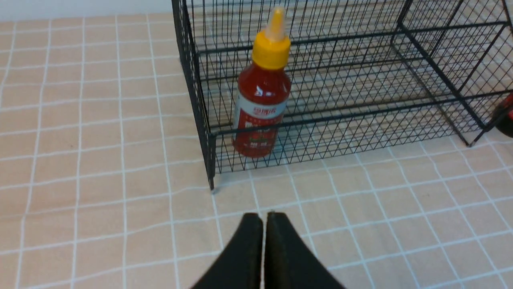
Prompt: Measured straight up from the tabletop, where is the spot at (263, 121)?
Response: Its height is 105mm.

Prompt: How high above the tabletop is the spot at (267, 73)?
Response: Its height is 154mm.

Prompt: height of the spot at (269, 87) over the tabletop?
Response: It's 143mm up.

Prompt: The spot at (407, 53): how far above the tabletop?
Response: It's 0mm up.

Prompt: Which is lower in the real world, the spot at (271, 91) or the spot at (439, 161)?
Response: It's the spot at (439, 161).

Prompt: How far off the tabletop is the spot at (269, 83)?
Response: Its height is 146mm.

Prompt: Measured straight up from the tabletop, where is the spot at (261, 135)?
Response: Its height is 81mm.

